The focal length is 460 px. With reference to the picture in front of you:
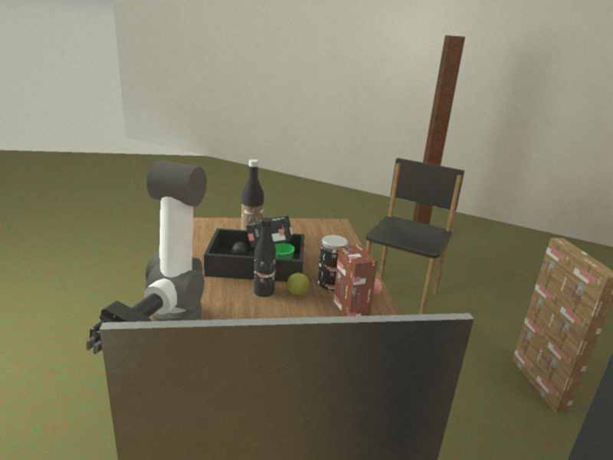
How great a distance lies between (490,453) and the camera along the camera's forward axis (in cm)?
189.7

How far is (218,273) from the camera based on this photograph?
4.590ft

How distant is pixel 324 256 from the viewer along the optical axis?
4.391 feet

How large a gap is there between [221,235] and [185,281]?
19.69 inches

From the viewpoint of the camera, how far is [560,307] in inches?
82.64

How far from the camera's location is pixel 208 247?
4.666ft

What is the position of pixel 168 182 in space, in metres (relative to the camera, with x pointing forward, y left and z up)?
(1.046, 0.316, 0.108)

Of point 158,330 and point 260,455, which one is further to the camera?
point 260,455

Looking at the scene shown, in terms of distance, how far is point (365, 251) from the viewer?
4.065ft

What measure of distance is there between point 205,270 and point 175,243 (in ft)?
1.106

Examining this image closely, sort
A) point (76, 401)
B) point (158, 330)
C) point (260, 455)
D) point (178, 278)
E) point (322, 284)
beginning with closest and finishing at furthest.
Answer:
point (158, 330) < point (260, 455) < point (178, 278) < point (322, 284) < point (76, 401)

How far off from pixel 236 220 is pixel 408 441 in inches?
41.95

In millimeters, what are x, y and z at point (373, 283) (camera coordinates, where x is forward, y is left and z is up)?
(1220, -179, -142)

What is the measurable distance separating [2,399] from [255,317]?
1.487 m

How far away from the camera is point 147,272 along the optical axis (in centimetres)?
112.1

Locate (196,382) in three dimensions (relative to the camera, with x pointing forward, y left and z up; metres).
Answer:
(0.887, 0.213, -0.295)

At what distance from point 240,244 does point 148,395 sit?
671 millimetres

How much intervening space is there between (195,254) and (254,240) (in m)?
0.218

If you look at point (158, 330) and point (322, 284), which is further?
point (322, 284)

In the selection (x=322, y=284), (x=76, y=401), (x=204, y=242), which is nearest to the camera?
(x=322, y=284)

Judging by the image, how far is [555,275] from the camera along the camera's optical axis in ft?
7.005

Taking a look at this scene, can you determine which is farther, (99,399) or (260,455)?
(99,399)

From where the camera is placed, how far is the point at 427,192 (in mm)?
2846
